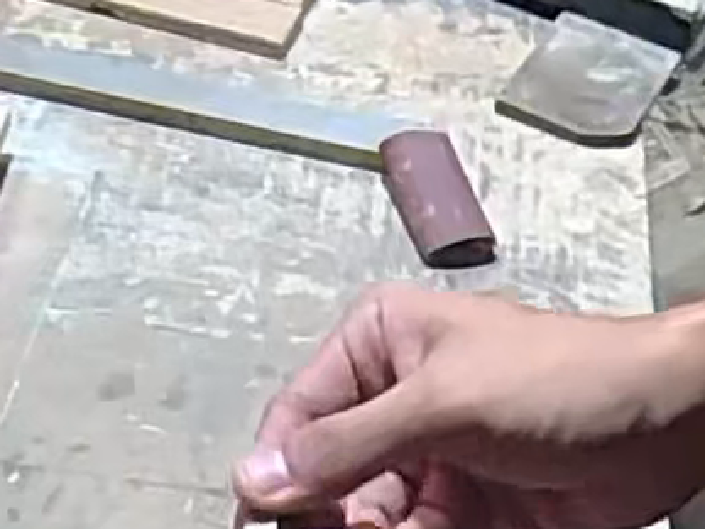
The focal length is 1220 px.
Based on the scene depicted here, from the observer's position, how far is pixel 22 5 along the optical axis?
3.427 feet

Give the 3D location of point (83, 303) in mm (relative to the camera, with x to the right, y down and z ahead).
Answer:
(-185, 27, 835)

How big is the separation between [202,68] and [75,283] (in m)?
0.24

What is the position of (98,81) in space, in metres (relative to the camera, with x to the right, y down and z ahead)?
(-0.202, -0.146, 0.963)

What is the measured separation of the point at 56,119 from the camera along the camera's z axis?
0.96 metres

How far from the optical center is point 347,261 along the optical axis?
2.868 feet

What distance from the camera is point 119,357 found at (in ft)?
2.65

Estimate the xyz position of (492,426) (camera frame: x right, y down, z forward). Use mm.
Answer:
(36, 41, 316)

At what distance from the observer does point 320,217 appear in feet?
2.98

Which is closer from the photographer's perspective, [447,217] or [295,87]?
[447,217]

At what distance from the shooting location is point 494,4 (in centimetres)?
107.4

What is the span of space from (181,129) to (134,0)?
16.0cm

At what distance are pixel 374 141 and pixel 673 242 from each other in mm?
1036

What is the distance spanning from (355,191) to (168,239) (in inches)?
5.85

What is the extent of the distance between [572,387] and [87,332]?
549 millimetres

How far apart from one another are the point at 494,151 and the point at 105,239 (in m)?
0.31

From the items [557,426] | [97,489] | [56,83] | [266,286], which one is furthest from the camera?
[56,83]

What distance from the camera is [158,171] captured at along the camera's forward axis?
929 mm

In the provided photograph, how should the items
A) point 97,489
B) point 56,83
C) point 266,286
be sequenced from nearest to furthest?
point 97,489
point 266,286
point 56,83

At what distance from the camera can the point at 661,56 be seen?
101.3 cm

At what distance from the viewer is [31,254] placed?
0.85 meters

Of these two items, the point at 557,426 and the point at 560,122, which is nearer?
the point at 557,426

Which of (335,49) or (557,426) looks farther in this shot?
(335,49)
